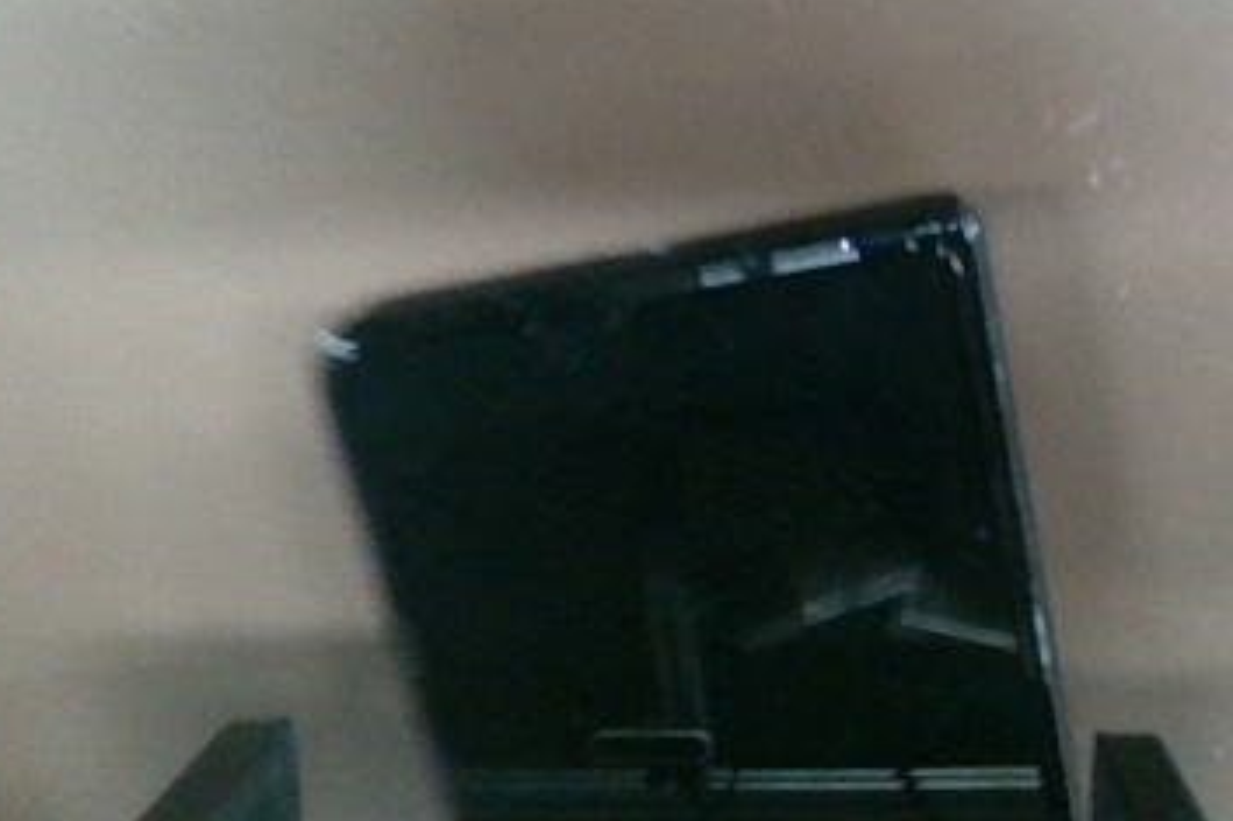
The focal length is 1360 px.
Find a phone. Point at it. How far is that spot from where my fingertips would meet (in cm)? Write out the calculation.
Where the fingertips would meet: at (709, 763), depth ≈ 16.4 cm
Phone: at (700, 508), depth ≈ 15.0 cm
Ahead = object depth - fingertip depth = 15.0 - 16.4 = -1.4 cm
Right of the fingertips ≈ 0.0 cm
Down from the fingertips ≈ -3.3 cm
Straight-line distance = sqrt(ahead^2 + right^2 + down^2) = sqrt((-1.4)^2 + 0.0^2 + (-3.3)^2) = 3.6 cm
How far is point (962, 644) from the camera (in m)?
0.153
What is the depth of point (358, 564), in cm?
16.1
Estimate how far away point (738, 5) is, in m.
0.142
